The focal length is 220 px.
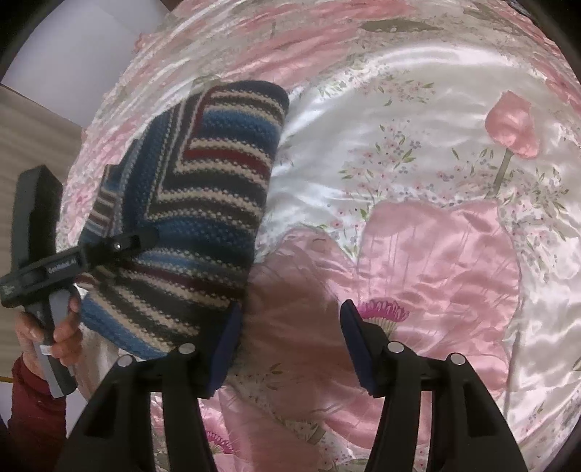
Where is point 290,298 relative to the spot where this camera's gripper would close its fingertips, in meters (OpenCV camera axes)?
(-0.002, 0.001, 0.028)

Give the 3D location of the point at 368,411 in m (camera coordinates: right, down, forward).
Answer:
(0.052, 0.110, 0.112)

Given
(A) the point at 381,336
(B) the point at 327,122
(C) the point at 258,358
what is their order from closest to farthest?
(A) the point at 381,336
(C) the point at 258,358
(B) the point at 327,122

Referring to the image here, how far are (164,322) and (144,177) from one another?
141 millimetres

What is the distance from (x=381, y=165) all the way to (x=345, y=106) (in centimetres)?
7.3

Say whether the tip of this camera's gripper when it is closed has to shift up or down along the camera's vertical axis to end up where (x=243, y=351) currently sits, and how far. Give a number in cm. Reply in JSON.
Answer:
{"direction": "down", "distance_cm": 4.7}

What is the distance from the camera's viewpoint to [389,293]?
0.425ft

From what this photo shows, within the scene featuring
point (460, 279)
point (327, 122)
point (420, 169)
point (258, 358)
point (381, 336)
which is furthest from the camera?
point (327, 122)

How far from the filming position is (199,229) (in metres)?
0.145

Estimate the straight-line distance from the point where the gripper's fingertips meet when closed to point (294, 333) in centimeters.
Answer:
3.1

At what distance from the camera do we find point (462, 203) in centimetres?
11.5

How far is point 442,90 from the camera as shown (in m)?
0.129

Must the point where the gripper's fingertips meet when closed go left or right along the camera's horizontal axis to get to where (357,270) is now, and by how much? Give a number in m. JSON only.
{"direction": "right", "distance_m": 0.043}

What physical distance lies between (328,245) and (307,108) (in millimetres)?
138

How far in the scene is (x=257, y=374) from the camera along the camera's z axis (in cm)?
15.2

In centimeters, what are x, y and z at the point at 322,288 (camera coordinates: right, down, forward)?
(2.2, 2.8, 14.9)

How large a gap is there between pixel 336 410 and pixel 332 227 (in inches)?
5.17

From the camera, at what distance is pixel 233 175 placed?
15.7 centimetres

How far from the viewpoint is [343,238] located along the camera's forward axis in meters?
0.151

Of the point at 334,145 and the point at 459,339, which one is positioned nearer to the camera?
the point at 459,339

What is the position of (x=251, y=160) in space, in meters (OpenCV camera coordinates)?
(-0.031, -0.068, 0.163)

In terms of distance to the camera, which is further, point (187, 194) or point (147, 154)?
point (147, 154)

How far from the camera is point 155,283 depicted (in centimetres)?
14.3

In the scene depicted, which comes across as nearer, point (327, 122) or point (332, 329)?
point (332, 329)

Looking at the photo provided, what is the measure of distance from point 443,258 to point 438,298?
0.083ft

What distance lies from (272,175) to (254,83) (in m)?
0.096

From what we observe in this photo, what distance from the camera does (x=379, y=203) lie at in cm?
14.5
